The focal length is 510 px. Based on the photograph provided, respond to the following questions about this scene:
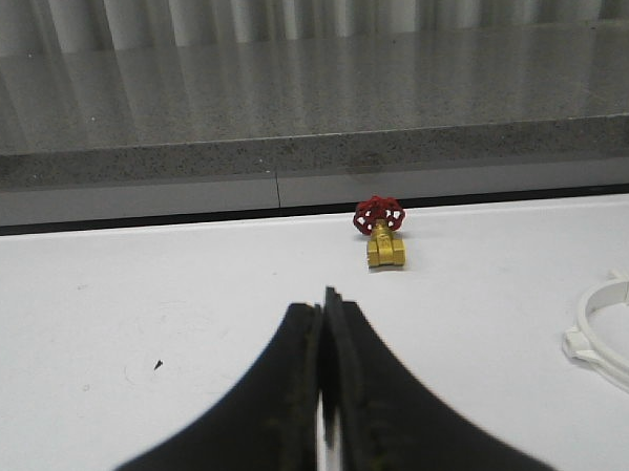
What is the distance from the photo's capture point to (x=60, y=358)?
16.37 inches

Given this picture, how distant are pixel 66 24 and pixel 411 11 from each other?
686 millimetres

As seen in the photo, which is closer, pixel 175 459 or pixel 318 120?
pixel 175 459

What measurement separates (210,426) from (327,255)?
1.461 ft

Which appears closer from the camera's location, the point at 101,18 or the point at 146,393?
the point at 146,393

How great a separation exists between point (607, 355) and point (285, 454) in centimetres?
35.0

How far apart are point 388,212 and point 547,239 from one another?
0.513ft

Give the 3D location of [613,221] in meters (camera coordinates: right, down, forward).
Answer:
(0.301, -0.014, 0.518)

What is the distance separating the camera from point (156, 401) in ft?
1.208

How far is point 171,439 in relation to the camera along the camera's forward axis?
67mm

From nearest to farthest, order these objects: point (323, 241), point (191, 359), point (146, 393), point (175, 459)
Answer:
point (175, 459), point (146, 393), point (191, 359), point (323, 241)

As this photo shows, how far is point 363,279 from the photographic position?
1.558ft

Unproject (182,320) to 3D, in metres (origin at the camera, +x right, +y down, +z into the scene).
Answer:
(-0.113, 0.072, 0.445)

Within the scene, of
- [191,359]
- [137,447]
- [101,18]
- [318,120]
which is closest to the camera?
[137,447]

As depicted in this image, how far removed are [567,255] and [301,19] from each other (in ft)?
2.381

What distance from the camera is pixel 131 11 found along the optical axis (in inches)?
40.42

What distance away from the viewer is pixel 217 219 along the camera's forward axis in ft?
2.009

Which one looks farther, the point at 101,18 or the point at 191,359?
the point at 101,18

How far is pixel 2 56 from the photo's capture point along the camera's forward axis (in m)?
1.071

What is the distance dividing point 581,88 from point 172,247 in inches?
19.62

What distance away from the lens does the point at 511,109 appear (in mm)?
551

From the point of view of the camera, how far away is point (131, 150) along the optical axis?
21.64 inches

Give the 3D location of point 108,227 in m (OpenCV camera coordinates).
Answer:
(-0.241, -0.010, 0.610)
